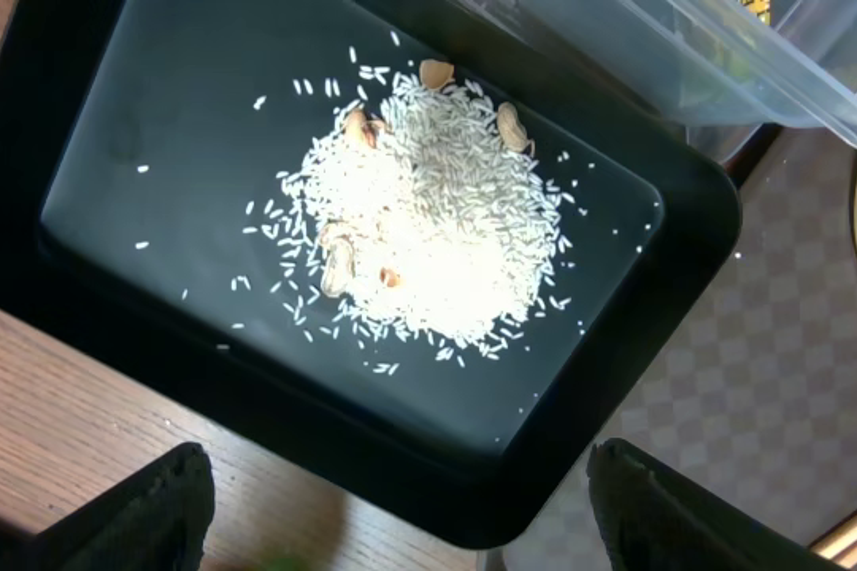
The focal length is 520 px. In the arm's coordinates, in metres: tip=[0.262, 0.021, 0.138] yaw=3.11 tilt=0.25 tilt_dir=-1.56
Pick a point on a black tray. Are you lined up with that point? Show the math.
Black tray: at (437, 438)
Where the gripper would land: (398, 297)
Error right in the image ≈ 0.019 m
Error up in the image ≈ -0.072 m
Image right, in the arm's axes = (cos(yaw), sin(yaw)) = (cos(3.11), sin(3.11)) = (-1.000, 0.032)
Image up, in the arm's axes = (-sin(yaw), cos(yaw)) = (-0.032, -1.000)
Move = error right · image right + error up · image up = 0.019 · (-1.000, 0.032) + (-0.072) · (-0.032, -1.000) = (-0.017, 0.073) m
Goal = tip + move = (0.262, 0.021) + (-0.017, 0.073) = (0.245, 0.094) m
Length of the move = √((-0.017)² + 0.073²) = 0.075 m
Lined up (within 0.02 m)? 0.075 ≥ 0.02, so no
